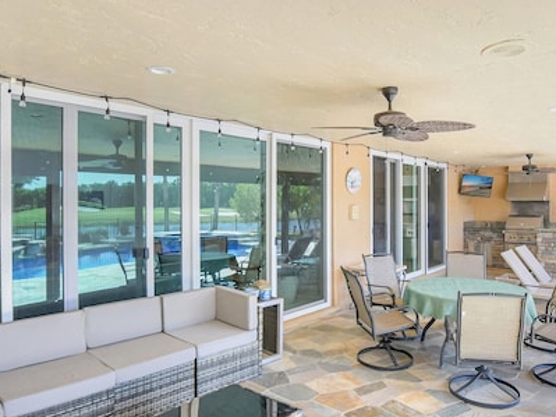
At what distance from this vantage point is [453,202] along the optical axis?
32.5ft

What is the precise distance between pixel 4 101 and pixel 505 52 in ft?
12.1

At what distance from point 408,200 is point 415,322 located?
14.8ft

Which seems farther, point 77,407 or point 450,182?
point 450,182

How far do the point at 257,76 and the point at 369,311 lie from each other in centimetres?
229

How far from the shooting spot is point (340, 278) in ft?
21.8

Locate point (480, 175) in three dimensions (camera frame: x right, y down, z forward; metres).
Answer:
(4.79, -0.79, 10.22)

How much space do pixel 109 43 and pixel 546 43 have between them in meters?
2.61

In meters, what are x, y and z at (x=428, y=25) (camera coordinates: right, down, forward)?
(0.82, -0.98, 2.42)

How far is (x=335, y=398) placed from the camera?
11.7 feet

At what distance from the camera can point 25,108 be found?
3.93 meters

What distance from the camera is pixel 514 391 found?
349cm

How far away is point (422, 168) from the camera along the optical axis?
8.75 m

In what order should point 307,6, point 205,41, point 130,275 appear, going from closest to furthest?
1. point 307,6
2. point 205,41
3. point 130,275

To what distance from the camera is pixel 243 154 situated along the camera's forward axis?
18.0 feet

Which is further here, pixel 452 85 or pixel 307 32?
pixel 452 85

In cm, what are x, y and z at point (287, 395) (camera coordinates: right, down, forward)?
(9, 157, 369)

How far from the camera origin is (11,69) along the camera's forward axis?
135 inches

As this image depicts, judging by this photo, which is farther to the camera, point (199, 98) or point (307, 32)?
point (199, 98)

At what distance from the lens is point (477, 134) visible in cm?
578

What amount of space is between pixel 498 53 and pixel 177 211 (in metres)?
3.31

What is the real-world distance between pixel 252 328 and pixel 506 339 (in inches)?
85.9

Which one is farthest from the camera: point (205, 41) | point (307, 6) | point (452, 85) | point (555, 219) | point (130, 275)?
point (555, 219)
